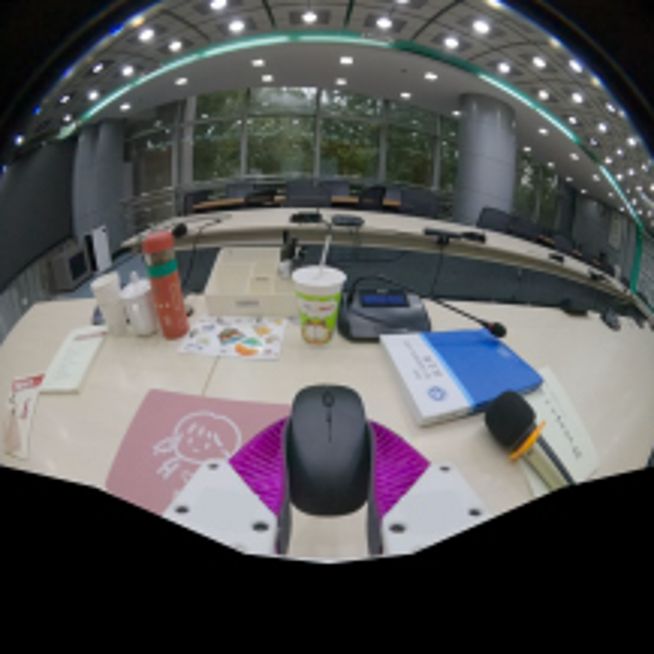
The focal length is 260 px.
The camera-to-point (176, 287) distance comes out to 46.5 cm.
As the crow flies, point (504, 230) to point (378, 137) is 302.6 cm.
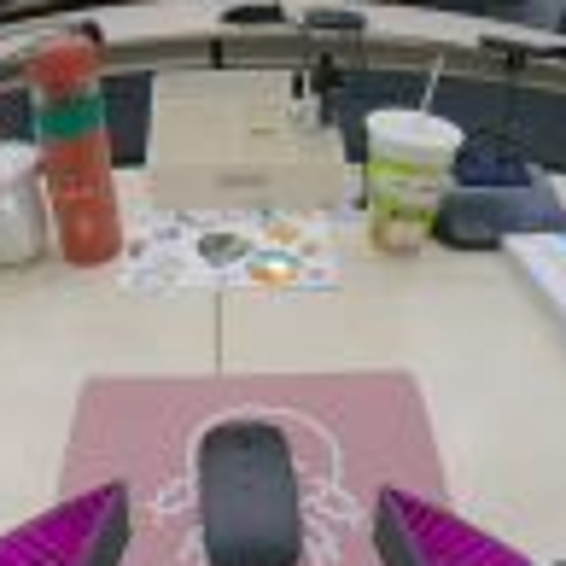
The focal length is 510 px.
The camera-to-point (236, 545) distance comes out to 25.6 cm.
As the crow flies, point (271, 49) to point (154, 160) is 109.5 cm.
